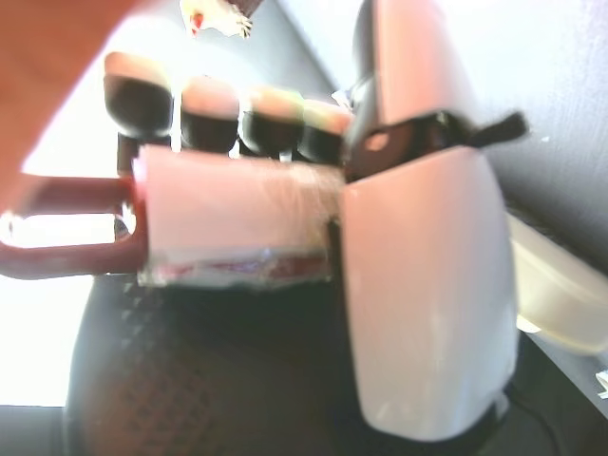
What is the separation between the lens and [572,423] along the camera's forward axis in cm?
56.8
